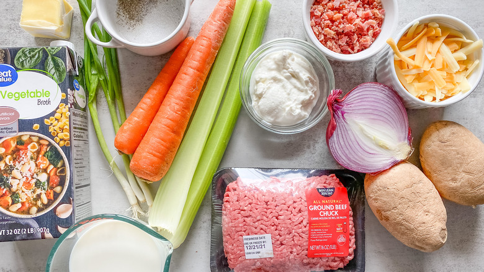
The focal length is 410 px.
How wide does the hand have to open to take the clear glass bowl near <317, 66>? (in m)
0.092
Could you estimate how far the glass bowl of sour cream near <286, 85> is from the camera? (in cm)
39.5
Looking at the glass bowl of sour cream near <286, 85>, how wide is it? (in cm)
9.4
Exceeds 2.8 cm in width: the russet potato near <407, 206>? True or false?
True
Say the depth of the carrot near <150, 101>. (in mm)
425
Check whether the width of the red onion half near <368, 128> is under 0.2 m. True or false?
True
